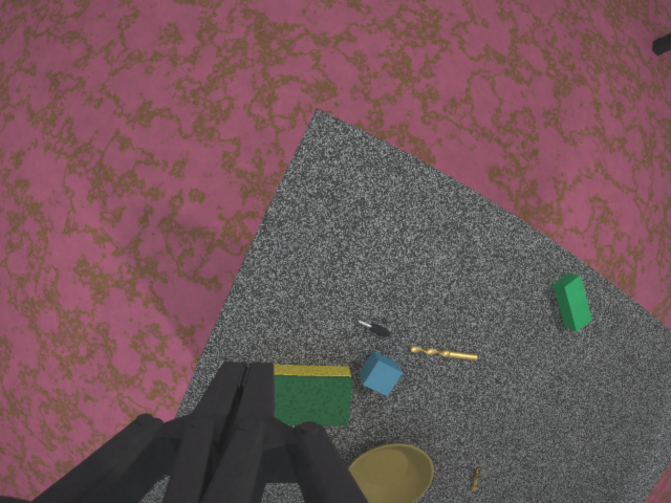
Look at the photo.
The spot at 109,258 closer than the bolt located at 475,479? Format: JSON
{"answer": false}

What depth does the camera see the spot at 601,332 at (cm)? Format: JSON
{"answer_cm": 48.5}

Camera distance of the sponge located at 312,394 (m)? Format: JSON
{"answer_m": 0.412}

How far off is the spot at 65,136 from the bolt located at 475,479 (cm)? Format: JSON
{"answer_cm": 151.0}

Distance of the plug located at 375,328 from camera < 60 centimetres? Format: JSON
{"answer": true}

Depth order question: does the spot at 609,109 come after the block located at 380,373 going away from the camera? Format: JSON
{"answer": true}

